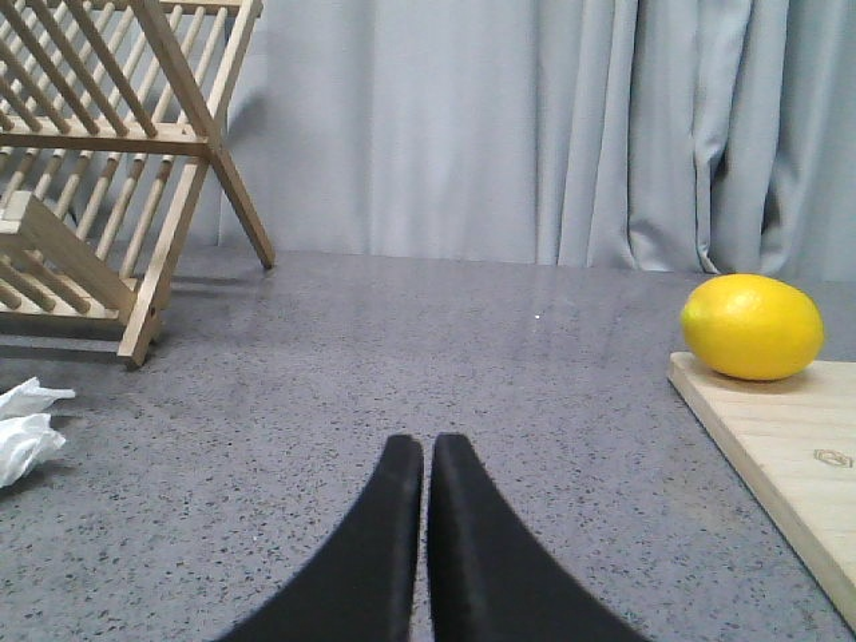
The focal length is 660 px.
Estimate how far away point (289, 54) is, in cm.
71.2
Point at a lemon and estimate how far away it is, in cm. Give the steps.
Pixel: (753, 327)
Edges: (752, 274), (752, 379)
Size in pixels = 379 - 274 = 105 px
True size: about 6.2 cm
Distance from the camera = focal length * true size / size in pixels = 660 * 6.2 / 105 = 39.0 cm
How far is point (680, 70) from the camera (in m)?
0.680
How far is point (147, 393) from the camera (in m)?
0.400
